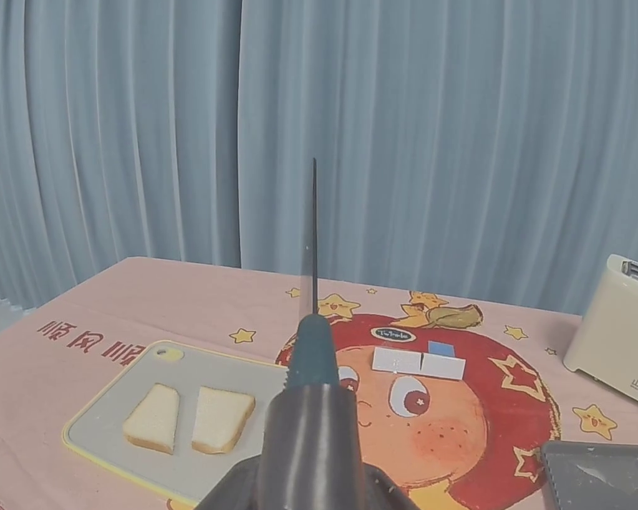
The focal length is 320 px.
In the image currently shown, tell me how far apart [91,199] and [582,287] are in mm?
2062

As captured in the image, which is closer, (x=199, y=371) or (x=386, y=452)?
(x=386, y=452)

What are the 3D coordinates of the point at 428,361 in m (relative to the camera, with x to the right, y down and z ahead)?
(0.137, 0.130, 0.376)

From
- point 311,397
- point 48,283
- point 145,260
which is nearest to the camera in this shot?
point 311,397

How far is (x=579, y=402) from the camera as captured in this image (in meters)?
0.32

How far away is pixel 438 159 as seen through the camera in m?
0.97

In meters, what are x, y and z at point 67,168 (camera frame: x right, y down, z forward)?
(-1.170, -0.444, 1.273)

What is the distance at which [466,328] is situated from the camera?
488 mm

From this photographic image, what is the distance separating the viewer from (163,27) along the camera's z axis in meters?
0.97

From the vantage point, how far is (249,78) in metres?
0.96

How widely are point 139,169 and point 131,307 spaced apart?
2.924 ft

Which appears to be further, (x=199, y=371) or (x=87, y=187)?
(x=87, y=187)

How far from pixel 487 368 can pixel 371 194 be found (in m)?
0.75

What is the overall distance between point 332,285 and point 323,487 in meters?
0.56

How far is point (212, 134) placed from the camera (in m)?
1.04

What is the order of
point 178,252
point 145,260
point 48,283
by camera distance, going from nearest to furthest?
point 145,260, point 178,252, point 48,283

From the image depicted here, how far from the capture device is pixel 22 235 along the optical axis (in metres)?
1.46

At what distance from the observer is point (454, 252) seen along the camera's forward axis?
1.05 meters

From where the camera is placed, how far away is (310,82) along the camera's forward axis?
0.96 metres

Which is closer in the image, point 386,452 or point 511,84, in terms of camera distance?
point 386,452

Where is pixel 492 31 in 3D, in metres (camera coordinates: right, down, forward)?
(0.514, -0.686, 0.811)

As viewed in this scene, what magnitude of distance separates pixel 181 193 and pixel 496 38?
1.18m

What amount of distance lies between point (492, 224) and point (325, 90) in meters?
0.69
